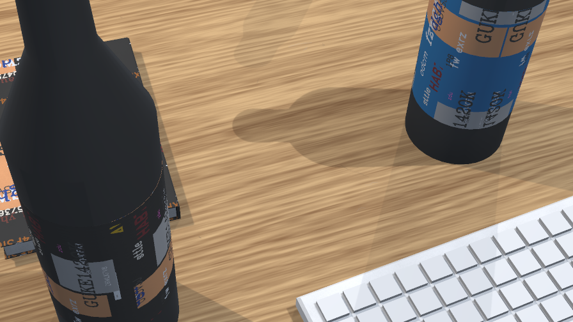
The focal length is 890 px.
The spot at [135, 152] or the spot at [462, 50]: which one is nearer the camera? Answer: the spot at [135, 152]
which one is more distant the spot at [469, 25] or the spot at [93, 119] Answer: the spot at [469, 25]
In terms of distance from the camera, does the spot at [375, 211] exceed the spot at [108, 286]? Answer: yes
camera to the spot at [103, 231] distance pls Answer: approximately 446 mm
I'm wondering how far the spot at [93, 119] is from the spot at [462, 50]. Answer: approximately 278 mm
